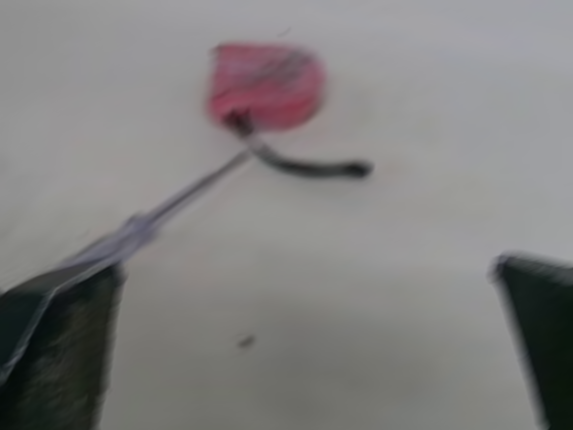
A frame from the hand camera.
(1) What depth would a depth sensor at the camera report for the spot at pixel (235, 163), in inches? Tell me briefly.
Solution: Around 10.5in.
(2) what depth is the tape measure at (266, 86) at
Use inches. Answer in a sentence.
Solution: It's roughly 11.5in from the lens.
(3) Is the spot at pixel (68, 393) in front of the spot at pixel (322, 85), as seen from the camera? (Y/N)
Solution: Y.
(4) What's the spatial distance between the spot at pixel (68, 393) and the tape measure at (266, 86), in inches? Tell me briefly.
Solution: roughly 9.4in
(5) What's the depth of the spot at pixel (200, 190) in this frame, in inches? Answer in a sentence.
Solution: I'd say 10.0in.
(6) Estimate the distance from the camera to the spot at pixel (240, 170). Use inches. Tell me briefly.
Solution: Maybe 10.4in.
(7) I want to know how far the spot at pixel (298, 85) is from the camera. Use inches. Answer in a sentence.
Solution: I'd say 11.6in.
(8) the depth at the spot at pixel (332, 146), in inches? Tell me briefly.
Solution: Close to 10.9in.
